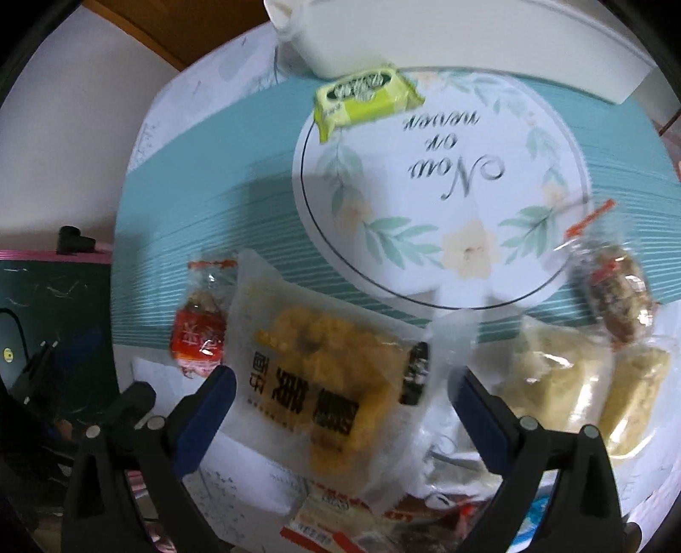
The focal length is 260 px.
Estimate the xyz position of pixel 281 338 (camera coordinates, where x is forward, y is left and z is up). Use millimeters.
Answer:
(114, 27, -20)

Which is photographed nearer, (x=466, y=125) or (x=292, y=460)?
(x=292, y=460)

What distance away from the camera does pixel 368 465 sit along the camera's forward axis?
9.8 centimetres

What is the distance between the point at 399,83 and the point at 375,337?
0.523 feet

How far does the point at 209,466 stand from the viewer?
17.5cm

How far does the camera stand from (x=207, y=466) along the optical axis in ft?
0.579

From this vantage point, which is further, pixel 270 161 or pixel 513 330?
pixel 270 161

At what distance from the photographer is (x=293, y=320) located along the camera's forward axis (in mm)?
114

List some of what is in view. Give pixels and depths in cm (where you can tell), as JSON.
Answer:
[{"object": "red packet", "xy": [200, 332], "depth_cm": 14.1}, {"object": "dark nut packet", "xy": [617, 293]}, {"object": "green packet", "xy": [366, 95], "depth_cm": 13.4}]

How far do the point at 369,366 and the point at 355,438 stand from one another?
1.29 inches

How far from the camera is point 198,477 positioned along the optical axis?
18.0 centimetres

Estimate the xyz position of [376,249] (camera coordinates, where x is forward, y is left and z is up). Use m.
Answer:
(0.144, -0.020, 0.025)

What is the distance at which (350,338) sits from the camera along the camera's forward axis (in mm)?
103

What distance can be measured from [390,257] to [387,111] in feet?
0.321

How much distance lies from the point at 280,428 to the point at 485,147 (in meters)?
0.196

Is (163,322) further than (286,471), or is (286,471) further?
(163,322)

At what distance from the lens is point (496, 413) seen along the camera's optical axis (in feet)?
0.227

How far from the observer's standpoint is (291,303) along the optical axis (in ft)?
0.387
